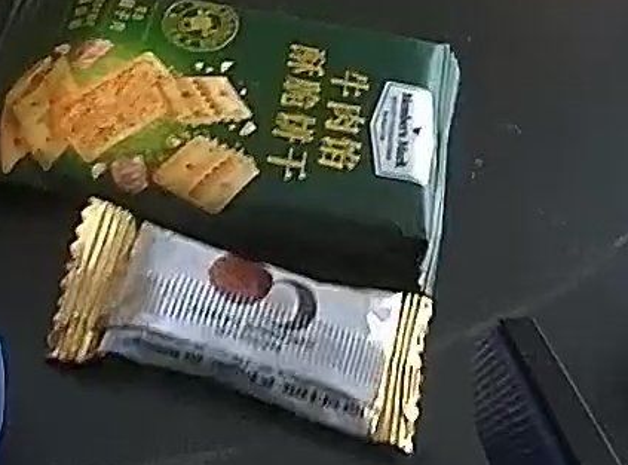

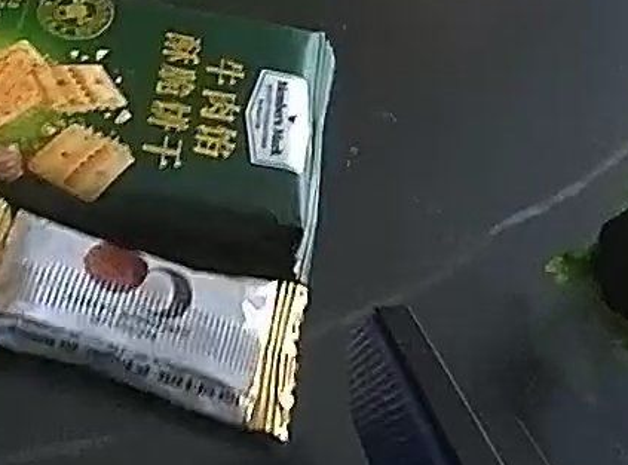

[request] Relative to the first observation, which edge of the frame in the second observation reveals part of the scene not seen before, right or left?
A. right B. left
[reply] A
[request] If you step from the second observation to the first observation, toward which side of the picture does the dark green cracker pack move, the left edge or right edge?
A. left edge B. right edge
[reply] B
